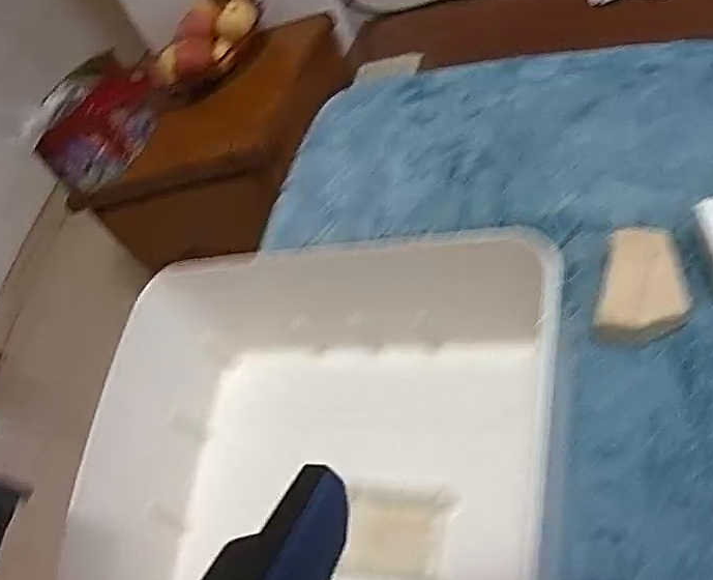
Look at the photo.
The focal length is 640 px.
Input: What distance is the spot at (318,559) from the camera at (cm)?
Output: 10
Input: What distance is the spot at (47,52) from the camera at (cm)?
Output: 218
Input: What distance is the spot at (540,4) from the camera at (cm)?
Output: 108
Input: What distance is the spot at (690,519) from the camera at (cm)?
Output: 25
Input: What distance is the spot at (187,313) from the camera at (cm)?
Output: 39
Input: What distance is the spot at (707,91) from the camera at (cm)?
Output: 39
